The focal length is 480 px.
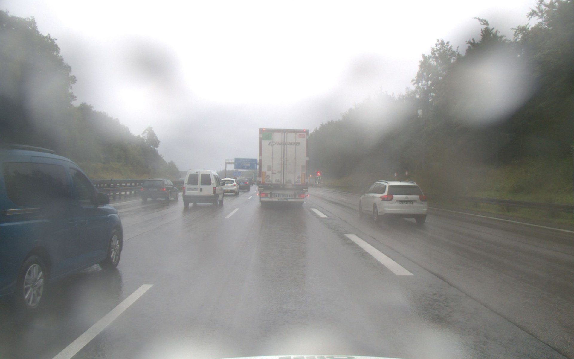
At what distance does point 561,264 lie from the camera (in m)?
9.06

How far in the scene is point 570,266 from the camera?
889 centimetres

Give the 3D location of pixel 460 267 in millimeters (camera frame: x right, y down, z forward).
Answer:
(2942, 1511, 8433)

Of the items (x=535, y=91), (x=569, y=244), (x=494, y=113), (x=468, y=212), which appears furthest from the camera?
(x=494, y=113)

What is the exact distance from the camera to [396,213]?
1584cm

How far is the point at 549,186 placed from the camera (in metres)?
25.8

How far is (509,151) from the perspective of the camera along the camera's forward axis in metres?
46.1

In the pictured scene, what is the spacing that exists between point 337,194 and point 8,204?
2136cm

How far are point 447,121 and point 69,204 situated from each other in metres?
46.5

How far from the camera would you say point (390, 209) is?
15.9 metres

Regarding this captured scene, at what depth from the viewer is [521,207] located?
24.3 meters

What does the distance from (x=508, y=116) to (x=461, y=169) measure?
9226 millimetres

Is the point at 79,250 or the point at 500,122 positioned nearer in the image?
the point at 79,250

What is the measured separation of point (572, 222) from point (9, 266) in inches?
758

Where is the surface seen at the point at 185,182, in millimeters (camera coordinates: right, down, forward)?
(-5433, 307, 24660)

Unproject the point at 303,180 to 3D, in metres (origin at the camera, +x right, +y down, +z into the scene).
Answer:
(0.61, 0.19, 24.97)

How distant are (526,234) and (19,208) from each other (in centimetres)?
1366

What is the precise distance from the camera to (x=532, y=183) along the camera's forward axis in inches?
1116

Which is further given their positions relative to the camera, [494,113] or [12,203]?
[494,113]

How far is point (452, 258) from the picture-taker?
9696mm

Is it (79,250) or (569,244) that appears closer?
(79,250)

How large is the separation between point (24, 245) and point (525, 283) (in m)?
6.72

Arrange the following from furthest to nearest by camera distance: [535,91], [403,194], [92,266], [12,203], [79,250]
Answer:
[535,91] → [403,194] → [92,266] → [79,250] → [12,203]
